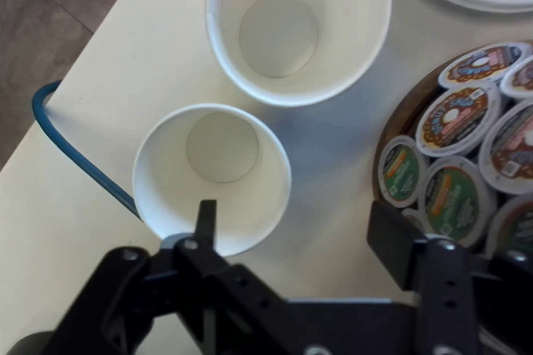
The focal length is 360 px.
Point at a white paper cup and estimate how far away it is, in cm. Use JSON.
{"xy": [296, 47], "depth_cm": 27.9}
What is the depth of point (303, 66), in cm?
28.3
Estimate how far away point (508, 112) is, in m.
0.174
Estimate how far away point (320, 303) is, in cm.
9.6
